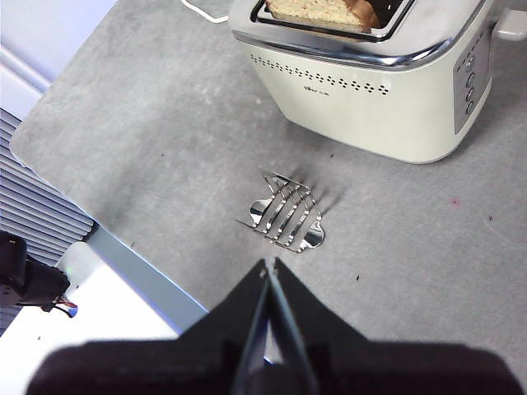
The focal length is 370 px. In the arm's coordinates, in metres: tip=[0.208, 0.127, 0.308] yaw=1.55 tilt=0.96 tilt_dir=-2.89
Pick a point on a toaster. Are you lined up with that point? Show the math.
Toaster: pixel (398, 90)
Going straight down, the gripper lands at: (378, 373)
Error right in the picture ~ 0.063 m
Error up in the picture ~ 0.199 m
Picture right, in the arm's axes = (cos(yaw), sin(yaw)) = (cos(1.55), sin(1.55)) = (0.021, 1.000)
Picture up, in the arm's axes = (-sin(yaw), cos(yaw)) = (-1.000, 0.021)
Move = error right * picture right + error up * picture up = 0.063 * (0.021, 1.000) + 0.199 * (-1.000, 0.021) = (-0.198, 0.067) m
Target = tip + move = (0.208, 0.127) + (-0.198, 0.067) = (0.010, 0.194) m
Length of the move = sqrt((-0.198)**2 + 0.067**2) = 0.209 m
Lined up (within 0.02 m)? 0.209 >= 0.02, so no
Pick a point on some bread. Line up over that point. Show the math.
Bread: pixel (352, 16)
Going straight down, the gripper lands at: (378, 373)
Error right in the picture ~ 0.037 m (as if seen from straight overhead; perspective puts the point's pixel left of the landing spot)
Error up in the picture ~ 0.251 m
Picture right, in the arm's axes = (cos(yaw), sin(yaw)) = (cos(1.55), sin(1.55)) = (0.021, 1.000)
Picture up, in the arm's axes = (-sin(yaw), cos(yaw)) = (-1.000, 0.021)
Move = error right * picture right + error up * picture up = 0.037 * (0.021, 1.000) + 0.251 * (-1.000, 0.021) = (-0.250, 0.042) m
Target = tip + move = (0.208, 0.127) + (-0.250, 0.042) = (-0.042, 0.169) m
Length of the move = sqrt((-0.250)**2 + 0.042**2) = 0.254 m
Lined up to begin with (within 0.02 m)? 0.254 >= 0.02, so no
